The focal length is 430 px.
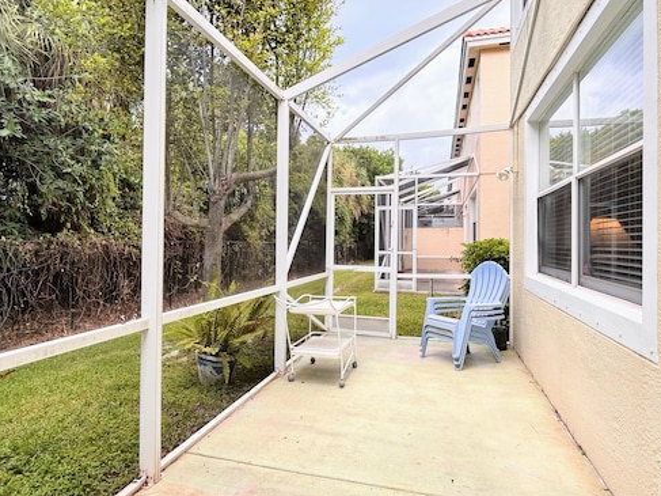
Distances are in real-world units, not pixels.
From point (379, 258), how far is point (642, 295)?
6.68 meters

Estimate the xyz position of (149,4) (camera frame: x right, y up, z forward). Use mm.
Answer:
(-1019, 1368, 2292)

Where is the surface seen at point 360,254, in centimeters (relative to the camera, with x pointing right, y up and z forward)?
(59, -13, 882)

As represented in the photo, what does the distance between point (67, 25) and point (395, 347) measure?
476cm

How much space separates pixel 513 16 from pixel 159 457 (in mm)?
6206

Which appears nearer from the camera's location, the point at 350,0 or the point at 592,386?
the point at 592,386

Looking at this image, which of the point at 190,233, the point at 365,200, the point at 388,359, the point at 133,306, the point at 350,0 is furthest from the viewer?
the point at 365,200

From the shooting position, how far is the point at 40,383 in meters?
3.56

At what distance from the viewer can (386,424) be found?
3216mm

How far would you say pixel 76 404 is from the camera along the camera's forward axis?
10.9ft

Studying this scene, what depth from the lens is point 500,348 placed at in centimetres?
563

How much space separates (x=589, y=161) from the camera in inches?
121

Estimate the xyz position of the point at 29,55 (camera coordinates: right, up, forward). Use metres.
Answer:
(-1.33, 0.85, 1.76)

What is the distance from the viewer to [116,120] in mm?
2483

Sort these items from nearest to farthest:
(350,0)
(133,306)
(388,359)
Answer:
(133,306) → (388,359) → (350,0)

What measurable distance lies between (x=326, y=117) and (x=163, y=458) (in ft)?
17.7

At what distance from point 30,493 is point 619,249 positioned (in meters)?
3.55

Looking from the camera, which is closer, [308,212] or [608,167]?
[608,167]

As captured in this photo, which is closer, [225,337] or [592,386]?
[592,386]

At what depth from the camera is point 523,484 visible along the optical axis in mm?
2482

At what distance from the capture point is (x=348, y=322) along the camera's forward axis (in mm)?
6661

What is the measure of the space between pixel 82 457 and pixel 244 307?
183cm

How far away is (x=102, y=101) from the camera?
2392mm
